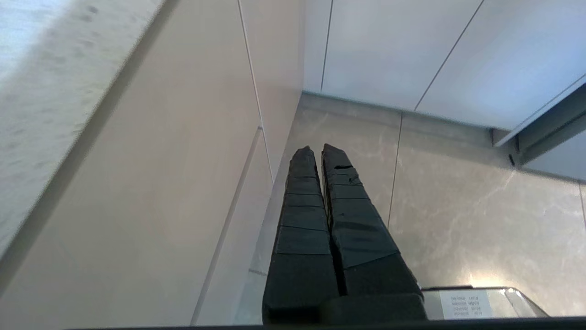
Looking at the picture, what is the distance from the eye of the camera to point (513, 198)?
940mm

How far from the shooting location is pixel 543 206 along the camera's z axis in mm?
931

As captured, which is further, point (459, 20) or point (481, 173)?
point (481, 173)

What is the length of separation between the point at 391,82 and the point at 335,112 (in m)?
0.222

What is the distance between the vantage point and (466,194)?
94.3 centimetres

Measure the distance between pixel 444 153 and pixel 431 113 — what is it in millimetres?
149

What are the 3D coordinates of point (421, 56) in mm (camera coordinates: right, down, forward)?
(333, -291, 765)

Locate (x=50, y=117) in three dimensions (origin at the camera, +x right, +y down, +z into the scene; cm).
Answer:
(-9.4, -2.1, 11.6)

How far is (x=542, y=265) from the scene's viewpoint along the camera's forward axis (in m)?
0.870

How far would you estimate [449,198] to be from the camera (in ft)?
3.075

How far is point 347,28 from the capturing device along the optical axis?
74.2 centimetres

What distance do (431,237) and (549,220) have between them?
38.2 cm

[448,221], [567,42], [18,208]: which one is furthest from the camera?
[448,221]

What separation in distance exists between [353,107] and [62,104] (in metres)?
0.991

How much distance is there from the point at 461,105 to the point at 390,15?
0.381 meters

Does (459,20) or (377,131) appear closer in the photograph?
(459,20)

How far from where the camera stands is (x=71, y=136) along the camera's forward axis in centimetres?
12.8

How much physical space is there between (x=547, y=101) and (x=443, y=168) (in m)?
0.318

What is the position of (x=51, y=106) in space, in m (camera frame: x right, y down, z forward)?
(-0.093, -0.025, 0.116)

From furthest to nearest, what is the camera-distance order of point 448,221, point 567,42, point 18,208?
point 448,221
point 567,42
point 18,208

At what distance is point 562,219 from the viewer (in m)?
0.917

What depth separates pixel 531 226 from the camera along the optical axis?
0.909m

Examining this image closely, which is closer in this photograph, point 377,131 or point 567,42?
point 567,42
